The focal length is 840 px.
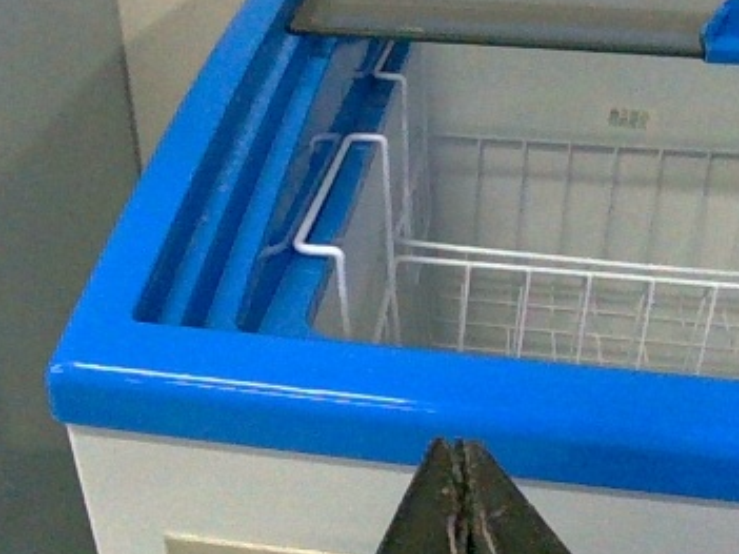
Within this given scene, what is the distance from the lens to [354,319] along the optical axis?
399mm

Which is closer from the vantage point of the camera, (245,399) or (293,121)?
(245,399)

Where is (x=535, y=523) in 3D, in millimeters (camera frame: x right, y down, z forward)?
(16, 24, 82)

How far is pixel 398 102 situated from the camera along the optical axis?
0.557 meters

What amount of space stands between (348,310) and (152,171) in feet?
0.366

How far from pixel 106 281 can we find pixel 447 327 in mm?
411

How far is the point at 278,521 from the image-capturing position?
0.267m

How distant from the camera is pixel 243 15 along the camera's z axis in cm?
41.2

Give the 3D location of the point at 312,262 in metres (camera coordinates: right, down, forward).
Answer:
(-0.024, -0.006, 0.351)

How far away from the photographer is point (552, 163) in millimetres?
748

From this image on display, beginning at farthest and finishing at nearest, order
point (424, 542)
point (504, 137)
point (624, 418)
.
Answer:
point (504, 137)
point (624, 418)
point (424, 542)

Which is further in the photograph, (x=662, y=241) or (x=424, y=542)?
(x=662, y=241)

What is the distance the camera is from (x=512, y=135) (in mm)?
739

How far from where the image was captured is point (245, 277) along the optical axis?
30.9 centimetres

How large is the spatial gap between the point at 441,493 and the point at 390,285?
0.427 metres

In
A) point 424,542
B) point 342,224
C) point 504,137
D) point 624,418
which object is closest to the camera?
point 424,542

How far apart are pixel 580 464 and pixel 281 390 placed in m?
0.086

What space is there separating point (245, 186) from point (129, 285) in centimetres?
8.5

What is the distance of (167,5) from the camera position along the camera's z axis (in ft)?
2.574

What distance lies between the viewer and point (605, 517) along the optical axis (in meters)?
0.242

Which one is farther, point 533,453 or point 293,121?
point 293,121

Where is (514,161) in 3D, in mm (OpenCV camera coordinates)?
(130, -103, 751)

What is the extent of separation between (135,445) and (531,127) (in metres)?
0.551
